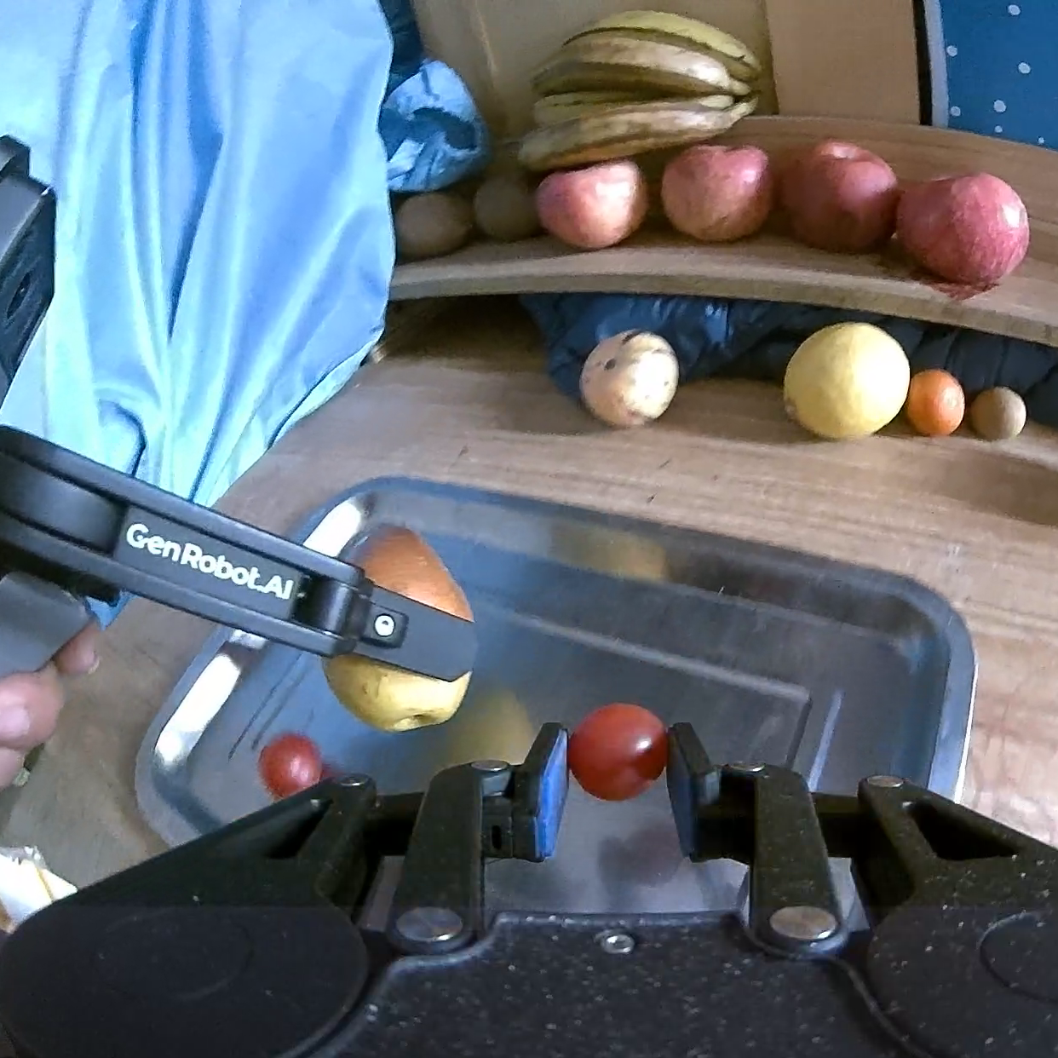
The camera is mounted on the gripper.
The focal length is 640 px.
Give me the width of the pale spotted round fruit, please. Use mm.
51mm
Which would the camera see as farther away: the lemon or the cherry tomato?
The lemon
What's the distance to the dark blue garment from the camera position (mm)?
323mm
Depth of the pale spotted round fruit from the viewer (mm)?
300mm
